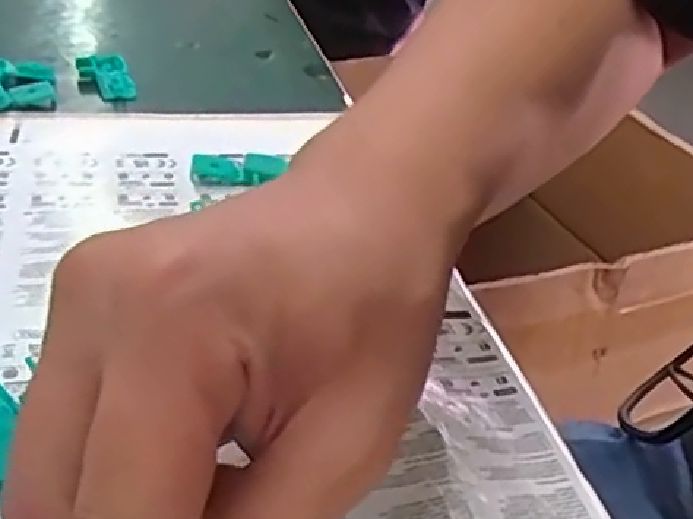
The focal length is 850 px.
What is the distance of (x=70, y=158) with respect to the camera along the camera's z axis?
38.4 cm

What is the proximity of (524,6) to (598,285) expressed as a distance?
1.419 feet

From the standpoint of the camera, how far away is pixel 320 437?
0.170 meters

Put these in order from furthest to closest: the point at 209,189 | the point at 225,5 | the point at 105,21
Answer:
the point at 225,5
the point at 105,21
the point at 209,189

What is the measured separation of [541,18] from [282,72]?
239 mm

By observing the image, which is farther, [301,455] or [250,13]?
[250,13]

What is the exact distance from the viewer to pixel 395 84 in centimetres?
25.8

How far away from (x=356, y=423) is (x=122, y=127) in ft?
0.968

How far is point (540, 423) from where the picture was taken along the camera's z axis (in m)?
0.271

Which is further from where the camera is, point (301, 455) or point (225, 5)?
point (225, 5)

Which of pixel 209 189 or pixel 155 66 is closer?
pixel 209 189

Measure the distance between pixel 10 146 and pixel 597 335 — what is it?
0.514 meters

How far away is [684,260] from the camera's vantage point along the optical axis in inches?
28.44

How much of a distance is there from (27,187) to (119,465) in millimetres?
242

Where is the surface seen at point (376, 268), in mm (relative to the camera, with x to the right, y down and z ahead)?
(6, 2, 180)

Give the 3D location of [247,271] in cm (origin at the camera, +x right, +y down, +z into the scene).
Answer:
(-1.9, 0.2, 16.0)

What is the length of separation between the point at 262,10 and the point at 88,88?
0.600 feet

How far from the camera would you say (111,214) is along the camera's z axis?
353 millimetres

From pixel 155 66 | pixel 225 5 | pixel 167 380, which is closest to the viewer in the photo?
pixel 167 380

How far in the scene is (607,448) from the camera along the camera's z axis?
36.6cm

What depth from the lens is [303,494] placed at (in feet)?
0.554

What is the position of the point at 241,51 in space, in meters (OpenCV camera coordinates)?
(-0.065, -0.129, 0.533)

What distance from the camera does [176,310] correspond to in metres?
0.149
